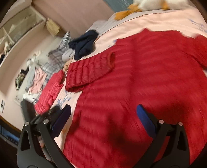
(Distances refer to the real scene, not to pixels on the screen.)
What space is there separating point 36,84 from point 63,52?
60.0 centimetres

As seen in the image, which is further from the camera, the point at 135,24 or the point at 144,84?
the point at 135,24

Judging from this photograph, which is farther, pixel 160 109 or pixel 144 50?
pixel 144 50

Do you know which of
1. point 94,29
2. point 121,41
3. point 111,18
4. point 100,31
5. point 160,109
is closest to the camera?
point 160,109

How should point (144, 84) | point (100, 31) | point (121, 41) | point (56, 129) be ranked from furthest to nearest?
point (100, 31) → point (121, 41) → point (144, 84) → point (56, 129)

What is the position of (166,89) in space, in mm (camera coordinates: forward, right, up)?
(123, 125, -14)

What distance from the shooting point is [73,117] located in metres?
0.27

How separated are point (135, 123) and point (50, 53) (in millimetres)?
1103

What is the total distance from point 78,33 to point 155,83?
1.60 metres

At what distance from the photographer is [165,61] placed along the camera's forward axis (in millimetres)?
153

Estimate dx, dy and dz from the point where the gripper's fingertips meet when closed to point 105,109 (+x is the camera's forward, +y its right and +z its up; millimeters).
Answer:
(65, 4, -31)

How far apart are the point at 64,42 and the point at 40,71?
592 millimetres

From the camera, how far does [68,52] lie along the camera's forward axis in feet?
2.79

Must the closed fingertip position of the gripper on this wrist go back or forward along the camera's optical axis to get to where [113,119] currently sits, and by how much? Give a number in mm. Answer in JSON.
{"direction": "forward", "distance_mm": 33}

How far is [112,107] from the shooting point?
0.609 feet

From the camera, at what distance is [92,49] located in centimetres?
59.9

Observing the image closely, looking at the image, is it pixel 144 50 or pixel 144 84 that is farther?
pixel 144 50

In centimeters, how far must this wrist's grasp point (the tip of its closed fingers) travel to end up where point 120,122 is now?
6.1

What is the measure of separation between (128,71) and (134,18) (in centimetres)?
39.6

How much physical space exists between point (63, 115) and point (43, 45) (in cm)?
177.5

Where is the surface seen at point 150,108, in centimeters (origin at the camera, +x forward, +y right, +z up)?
(12.8, 8.9, -5.1)

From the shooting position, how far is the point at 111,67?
274 mm

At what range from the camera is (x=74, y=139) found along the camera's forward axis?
191mm

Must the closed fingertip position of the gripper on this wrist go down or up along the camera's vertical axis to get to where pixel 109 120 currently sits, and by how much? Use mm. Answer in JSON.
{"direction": "down", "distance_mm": 51}

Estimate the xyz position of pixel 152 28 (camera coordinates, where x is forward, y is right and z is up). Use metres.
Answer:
(0.296, 0.264, 0.293)

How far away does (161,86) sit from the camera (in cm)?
13.4

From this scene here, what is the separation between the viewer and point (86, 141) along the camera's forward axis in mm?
162
